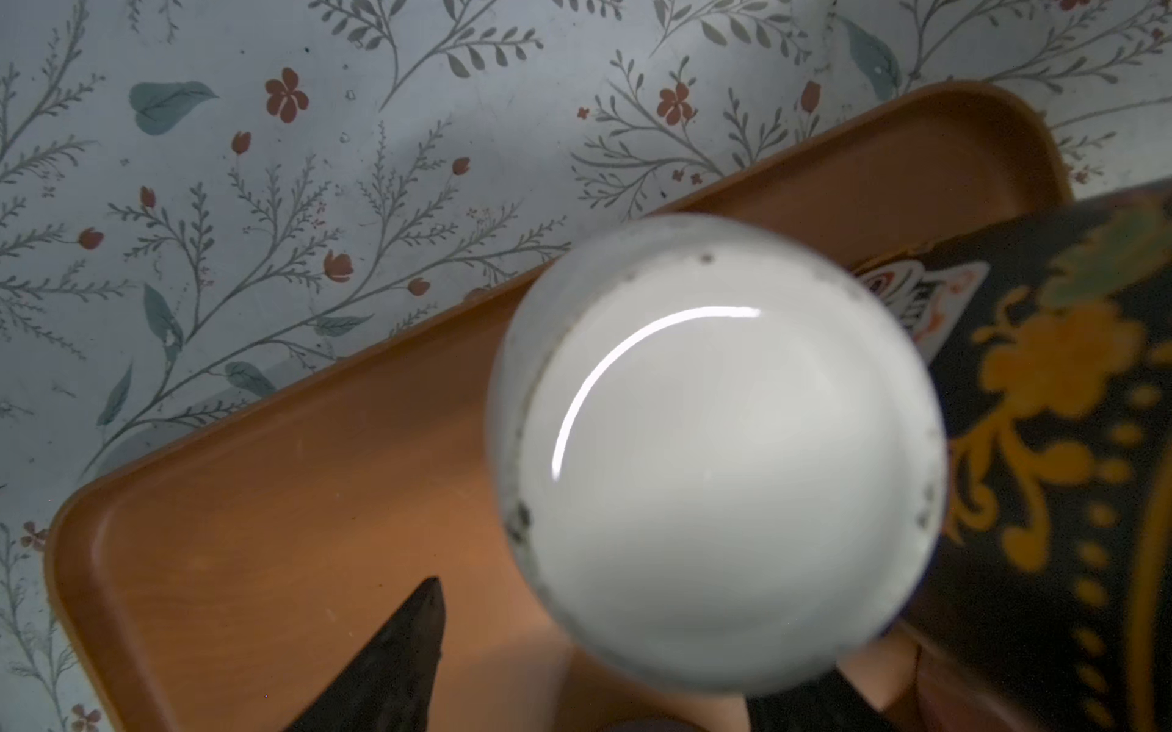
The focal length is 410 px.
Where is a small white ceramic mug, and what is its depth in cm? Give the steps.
Pixel: (718, 459)
Opposite edges: (695, 688), (737, 224)
Span in the image = √((737 − 695)² + (688 − 224)²) = 466 px
True span ≈ 5.4 cm
Depth = focal length × true span ÷ span in the image = 410 × 5.4 ÷ 466 = 4.8 cm
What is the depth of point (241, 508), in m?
0.160
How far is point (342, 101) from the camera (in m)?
0.151
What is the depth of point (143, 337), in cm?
16.0
